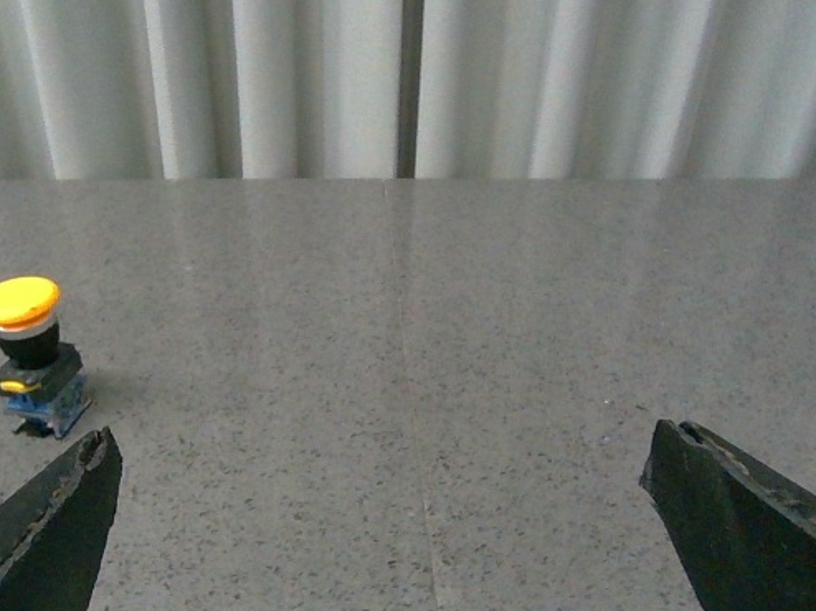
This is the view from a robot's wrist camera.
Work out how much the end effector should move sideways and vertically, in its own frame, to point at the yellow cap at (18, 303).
146 mm to the left and 86 mm down

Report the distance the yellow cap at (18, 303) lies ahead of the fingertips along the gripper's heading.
189 mm

